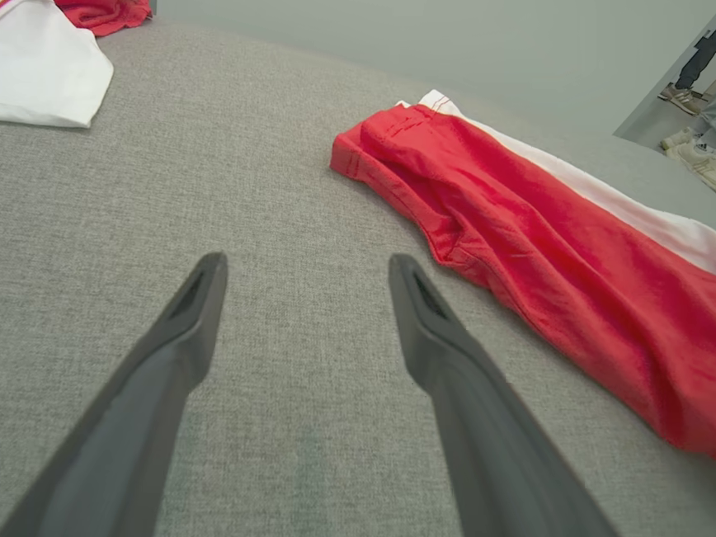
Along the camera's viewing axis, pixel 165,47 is 0.280 m out.
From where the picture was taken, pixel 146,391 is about 0.064 m away.
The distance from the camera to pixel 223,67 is 0.286 m.
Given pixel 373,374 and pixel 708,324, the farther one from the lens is pixel 708,324.
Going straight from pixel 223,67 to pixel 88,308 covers 0.220 m.
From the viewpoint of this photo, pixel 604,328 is 0.215 m away.
